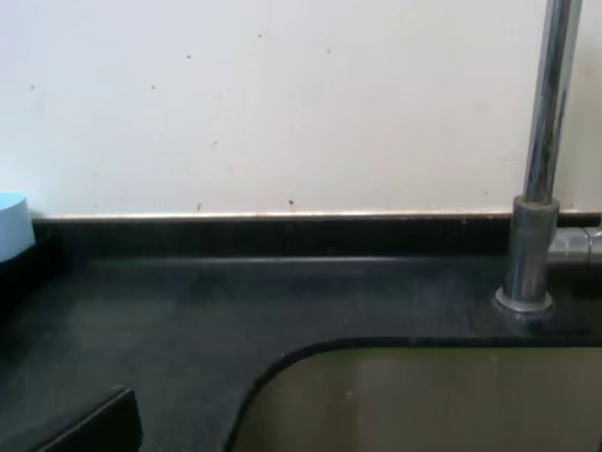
forward gap from the fingertips along the tool axis to the tap located at (x=543, y=244) = 11.8 inches.
left or right from the gripper to the tap located at (x=543, y=244) = Right.
